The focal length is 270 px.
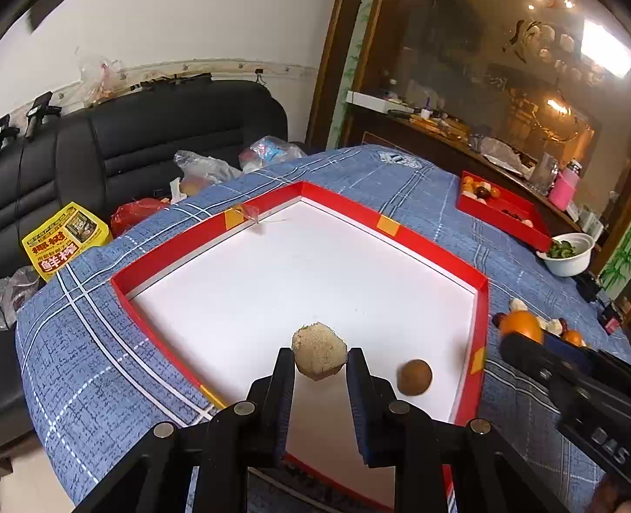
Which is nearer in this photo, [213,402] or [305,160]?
[213,402]

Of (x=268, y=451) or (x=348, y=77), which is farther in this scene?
(x=348, y=77)

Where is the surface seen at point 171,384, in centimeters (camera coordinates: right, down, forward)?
(-9.2, 7.8, 13.7)

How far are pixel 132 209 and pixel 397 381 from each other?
738 mm

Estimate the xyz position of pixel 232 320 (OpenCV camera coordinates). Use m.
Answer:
(-0.061, 0.045, 0.185)

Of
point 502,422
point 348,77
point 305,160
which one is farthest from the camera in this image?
point 348,77

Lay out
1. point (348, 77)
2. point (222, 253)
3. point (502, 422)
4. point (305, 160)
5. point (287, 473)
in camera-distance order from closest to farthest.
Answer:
point (287, 473) < point (502, 422) < point (222, 253) < point (305, 160) < point (348, 77)

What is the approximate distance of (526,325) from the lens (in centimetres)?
11.8

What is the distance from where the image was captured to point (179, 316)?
0.177 metres

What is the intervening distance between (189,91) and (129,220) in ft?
2.151

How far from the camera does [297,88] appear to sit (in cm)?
137.4

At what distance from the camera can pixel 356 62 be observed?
112.1 cm

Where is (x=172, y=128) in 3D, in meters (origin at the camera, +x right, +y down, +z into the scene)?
(-0.553, -0.520, 0.859)

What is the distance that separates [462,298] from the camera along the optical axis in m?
0.262

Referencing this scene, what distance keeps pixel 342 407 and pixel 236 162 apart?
1070 millimetres

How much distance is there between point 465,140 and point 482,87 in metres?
0.290

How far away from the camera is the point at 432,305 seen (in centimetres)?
24.2

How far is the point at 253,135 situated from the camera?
3.652ft

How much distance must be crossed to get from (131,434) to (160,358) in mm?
58

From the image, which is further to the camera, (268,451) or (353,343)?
(353,343)

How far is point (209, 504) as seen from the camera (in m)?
0.034

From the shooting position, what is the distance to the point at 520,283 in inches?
12.80

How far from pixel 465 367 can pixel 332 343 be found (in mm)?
149
